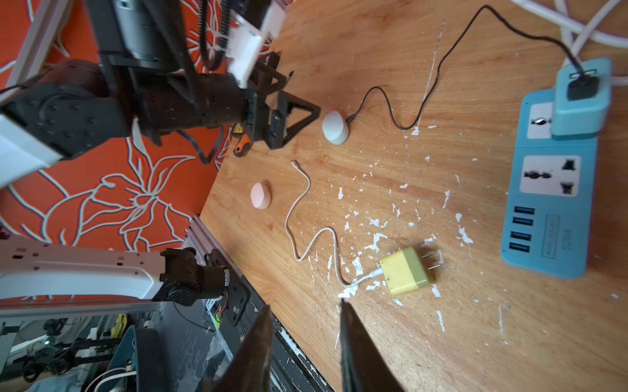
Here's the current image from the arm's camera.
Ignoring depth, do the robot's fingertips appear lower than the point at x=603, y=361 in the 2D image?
No.

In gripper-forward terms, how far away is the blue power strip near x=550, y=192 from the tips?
10.6 centimeters from the fingertips.

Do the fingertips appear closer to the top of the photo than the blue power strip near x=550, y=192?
No.

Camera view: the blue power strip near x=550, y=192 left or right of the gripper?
Right, as far as I can tell.

